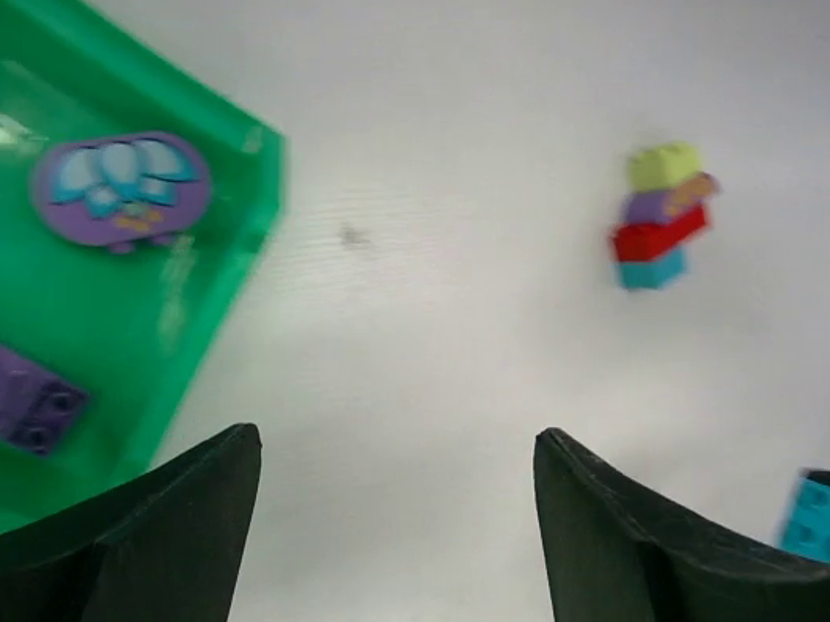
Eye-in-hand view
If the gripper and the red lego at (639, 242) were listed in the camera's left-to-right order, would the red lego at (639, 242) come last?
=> yes
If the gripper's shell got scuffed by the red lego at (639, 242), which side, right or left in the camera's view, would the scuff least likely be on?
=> left
